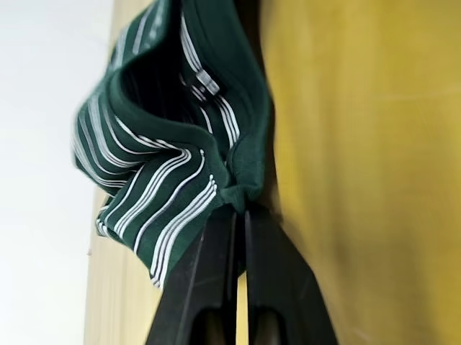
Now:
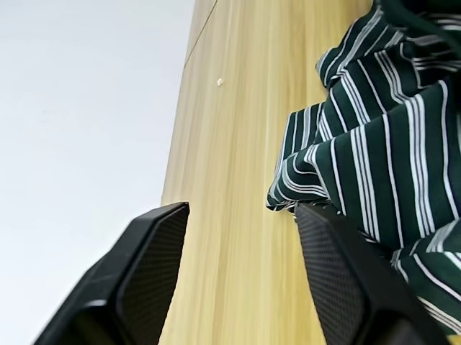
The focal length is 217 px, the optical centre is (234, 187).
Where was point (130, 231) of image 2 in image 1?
on the gripper
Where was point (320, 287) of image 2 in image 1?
on the gripper
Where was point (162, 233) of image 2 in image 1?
on the gripper
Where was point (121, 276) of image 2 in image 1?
on the gripper
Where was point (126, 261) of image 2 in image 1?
on the gripper
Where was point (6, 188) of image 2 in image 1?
out of view
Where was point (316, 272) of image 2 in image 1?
on the gripper
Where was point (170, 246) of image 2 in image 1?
on the gripper
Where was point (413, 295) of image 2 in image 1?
on the gripper
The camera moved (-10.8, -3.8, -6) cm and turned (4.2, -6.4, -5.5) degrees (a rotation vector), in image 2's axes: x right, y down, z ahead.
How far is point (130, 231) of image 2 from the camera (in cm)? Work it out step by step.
In image 1: it moves with the camera, so can't triangulate
Depth by eye ≈ 6.8 cm
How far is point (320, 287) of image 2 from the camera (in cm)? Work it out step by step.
In image 1: it moves with the camera, so can't triangulate
Depth by eye ≈ 7.5 cm
